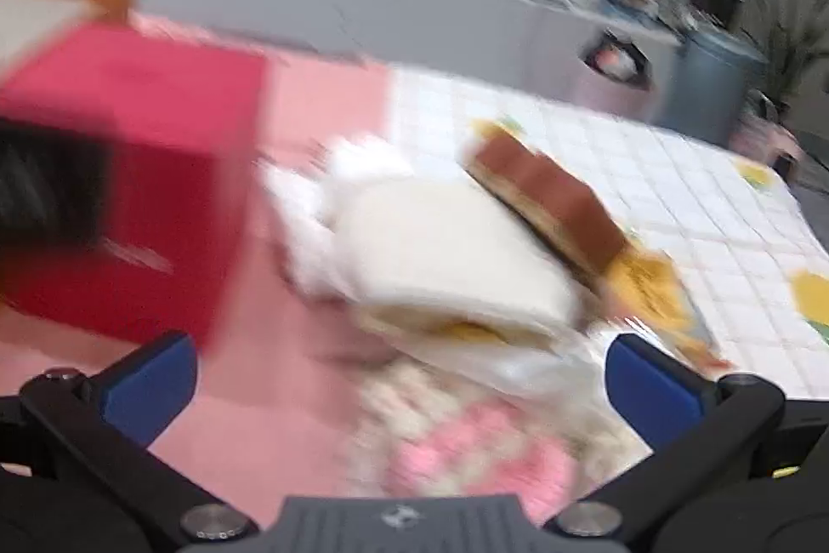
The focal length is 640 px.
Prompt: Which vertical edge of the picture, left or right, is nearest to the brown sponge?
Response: right

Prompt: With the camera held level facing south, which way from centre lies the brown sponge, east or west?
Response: west

